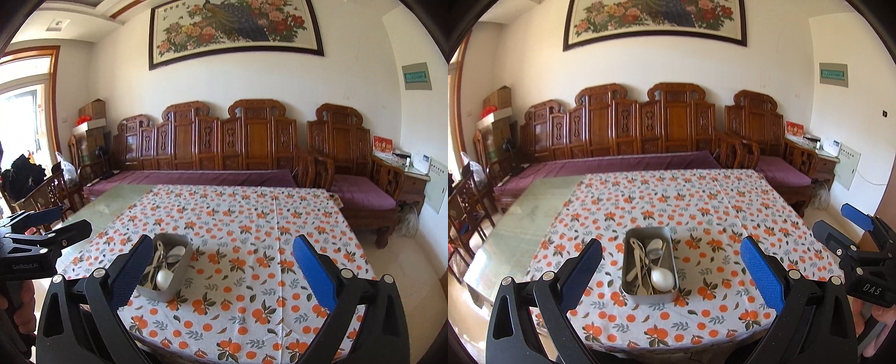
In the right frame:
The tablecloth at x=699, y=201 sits 0.682 m from the camera.
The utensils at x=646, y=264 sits 0.408 m from the camera.
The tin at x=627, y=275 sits 0.368 m from the camera.
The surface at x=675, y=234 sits 0.529 m from the camera.
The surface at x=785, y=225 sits 0.540 m from the camera.
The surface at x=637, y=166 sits 1.271 m from the camera.
